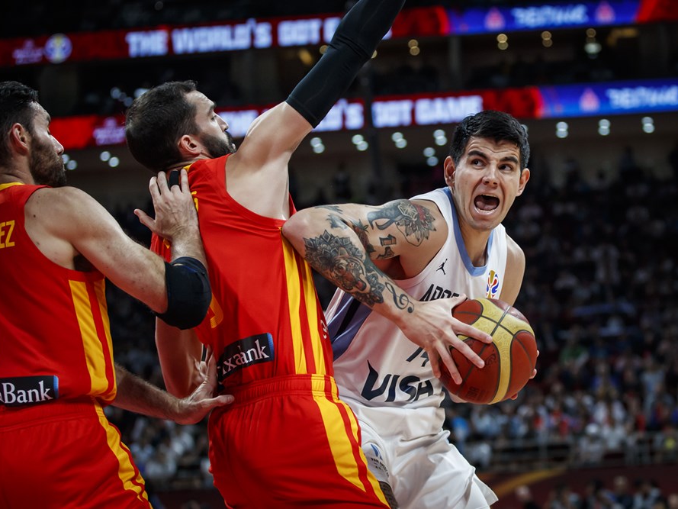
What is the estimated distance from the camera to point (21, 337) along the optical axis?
2.97m

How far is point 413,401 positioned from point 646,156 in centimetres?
2265

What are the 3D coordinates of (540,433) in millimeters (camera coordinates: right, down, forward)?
(2950, 2626, 12685)

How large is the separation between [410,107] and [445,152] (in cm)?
348

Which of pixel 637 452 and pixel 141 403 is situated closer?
pixel 141 403

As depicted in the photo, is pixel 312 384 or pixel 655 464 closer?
pixel 312 384

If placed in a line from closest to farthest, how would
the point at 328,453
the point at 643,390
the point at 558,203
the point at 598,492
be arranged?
1. the point at 328,453
2. the point at 598,492
3. the point at 643,390
4. the point at 558,203

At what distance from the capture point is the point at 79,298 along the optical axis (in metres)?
3.09

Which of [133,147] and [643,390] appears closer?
[133,147]

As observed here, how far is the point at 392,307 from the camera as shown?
3.27 metres

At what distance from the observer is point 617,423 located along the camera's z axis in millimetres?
12601

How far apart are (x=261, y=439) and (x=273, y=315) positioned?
0.43 m

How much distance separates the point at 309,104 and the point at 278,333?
844 millimetres

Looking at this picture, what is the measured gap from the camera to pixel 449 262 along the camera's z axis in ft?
12.7

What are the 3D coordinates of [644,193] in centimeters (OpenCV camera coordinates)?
(745, -149, 2112)

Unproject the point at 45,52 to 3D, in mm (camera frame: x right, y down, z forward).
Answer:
(-8133, -5599, 24145)

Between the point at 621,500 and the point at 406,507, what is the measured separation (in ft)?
27.7

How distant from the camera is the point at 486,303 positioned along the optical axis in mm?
3425

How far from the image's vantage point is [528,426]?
1301 centimetres

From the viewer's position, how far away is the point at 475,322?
3.31 metres

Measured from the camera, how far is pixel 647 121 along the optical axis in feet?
77.5

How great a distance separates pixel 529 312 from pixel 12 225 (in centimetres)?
1584

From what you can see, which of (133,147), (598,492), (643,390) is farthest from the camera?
(643,390)
